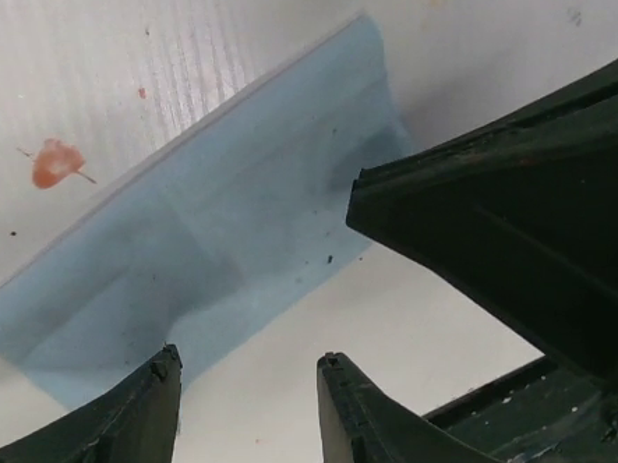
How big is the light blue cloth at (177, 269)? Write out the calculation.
Actual span ≈ 13.5 cm
Edges: (31, 379), (393, 107)
Span in the image = √((393 - 31)² + (379 - 107)²) = 453 px
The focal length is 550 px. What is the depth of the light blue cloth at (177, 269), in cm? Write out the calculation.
Distance from the camera = focal length · actual span / span in the image = 550 · 13.5 / 453 = 16.4 cm
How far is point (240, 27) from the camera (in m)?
0.136
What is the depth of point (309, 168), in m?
0.164
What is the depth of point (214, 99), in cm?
14.2
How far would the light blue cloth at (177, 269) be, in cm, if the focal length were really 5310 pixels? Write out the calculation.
Distance from the camera = focal length · actual span / span in the image = 5310 · 13.5 / 453 = 158.2 cm
